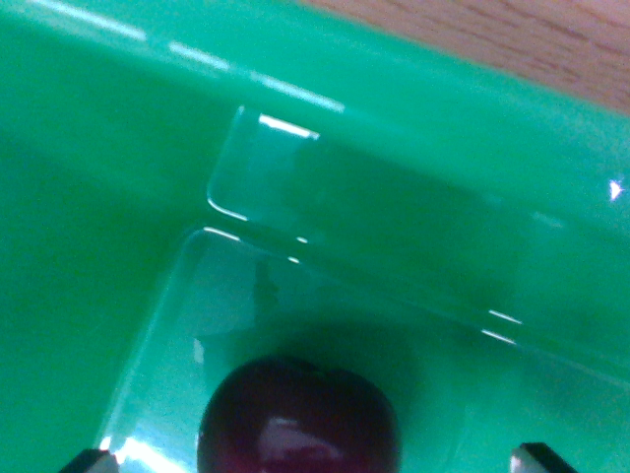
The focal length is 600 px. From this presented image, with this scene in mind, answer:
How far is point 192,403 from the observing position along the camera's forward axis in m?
0.191

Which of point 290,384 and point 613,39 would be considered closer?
point 290,384

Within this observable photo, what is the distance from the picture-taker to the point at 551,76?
18.6 centimetres

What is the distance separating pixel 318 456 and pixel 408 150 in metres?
0.094

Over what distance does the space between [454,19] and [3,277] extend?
0.145 metres

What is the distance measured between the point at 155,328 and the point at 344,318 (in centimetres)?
6.0

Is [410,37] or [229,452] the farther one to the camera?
[410,37]

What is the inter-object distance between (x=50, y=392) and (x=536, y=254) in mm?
144

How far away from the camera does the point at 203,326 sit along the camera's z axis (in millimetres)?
191

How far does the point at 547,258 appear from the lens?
0.184 m

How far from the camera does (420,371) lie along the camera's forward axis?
7.34 inches

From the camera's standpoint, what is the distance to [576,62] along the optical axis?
0.185 m

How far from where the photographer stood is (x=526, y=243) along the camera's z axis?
18.5 cm

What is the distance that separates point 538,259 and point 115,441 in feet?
0.471

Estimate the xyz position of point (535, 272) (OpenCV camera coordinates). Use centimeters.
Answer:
(6.6, 0.9, 18.5)

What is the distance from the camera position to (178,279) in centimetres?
19.1

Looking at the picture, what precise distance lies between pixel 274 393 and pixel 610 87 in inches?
5.33

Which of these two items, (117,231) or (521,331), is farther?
(521,331)

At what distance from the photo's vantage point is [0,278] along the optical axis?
0.408 feet

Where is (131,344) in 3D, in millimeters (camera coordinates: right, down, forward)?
(-59, 31, 189)

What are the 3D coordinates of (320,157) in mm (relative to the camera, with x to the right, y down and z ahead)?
(0, -27, 189)
